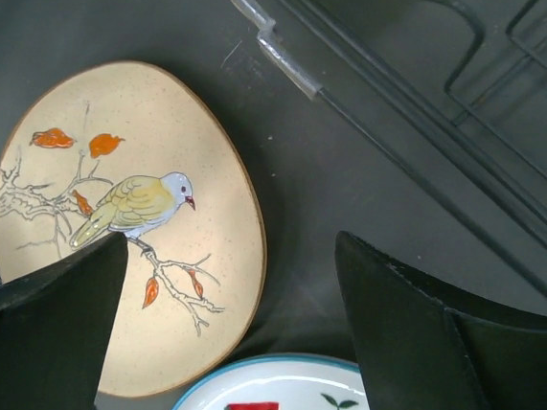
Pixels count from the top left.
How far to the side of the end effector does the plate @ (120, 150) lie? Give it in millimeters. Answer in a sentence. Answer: Compared with the fingertips, the plate @ (120, 150) sits off to the side by 72 mm to the left.
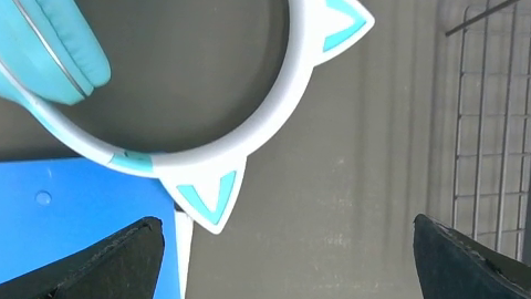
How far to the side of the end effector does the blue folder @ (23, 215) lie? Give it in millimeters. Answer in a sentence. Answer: Compared with the fingertips, the blue folder @ (23, 215) sits off to the side by 153 mm to the left.
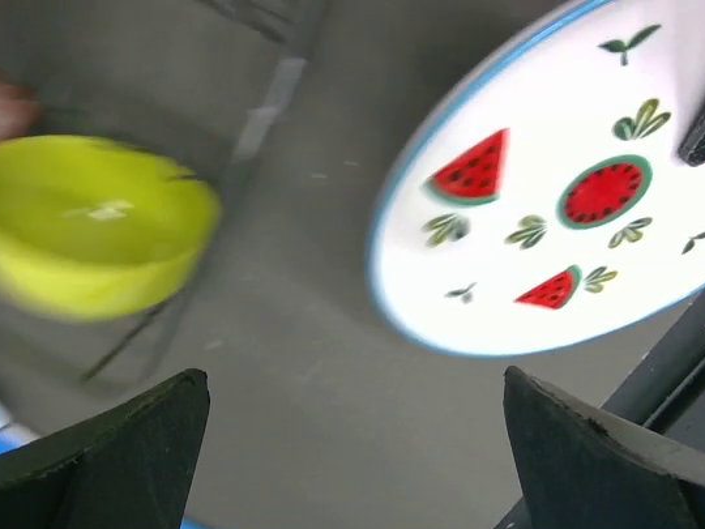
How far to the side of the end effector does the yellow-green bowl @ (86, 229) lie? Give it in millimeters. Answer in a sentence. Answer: Compared with the fingertips, the yellow-green bowl @ (86, 229) sits off to the side by 132 mm to the left.
